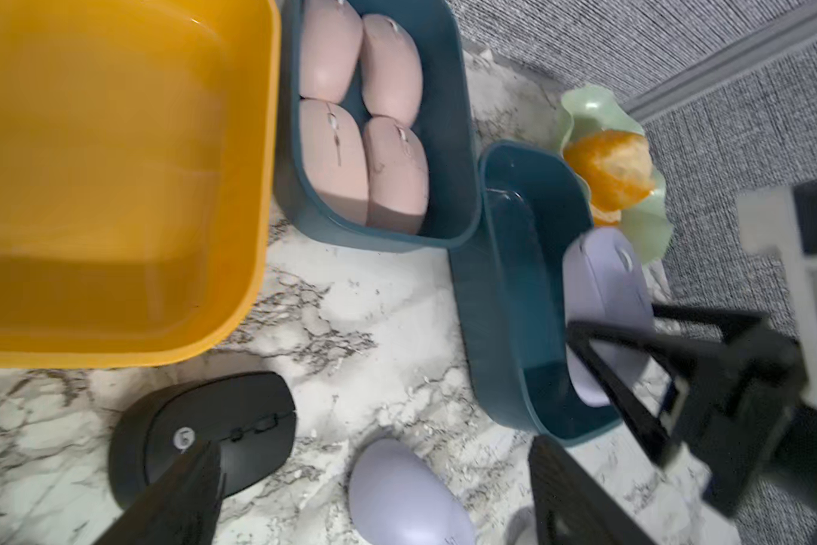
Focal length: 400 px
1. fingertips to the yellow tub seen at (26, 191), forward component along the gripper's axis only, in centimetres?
13.4
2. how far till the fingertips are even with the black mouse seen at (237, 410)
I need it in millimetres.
90
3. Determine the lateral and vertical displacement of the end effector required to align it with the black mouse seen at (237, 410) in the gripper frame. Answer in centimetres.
7.0 to the left, 9.3 down
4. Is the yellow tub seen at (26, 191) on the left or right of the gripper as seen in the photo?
left
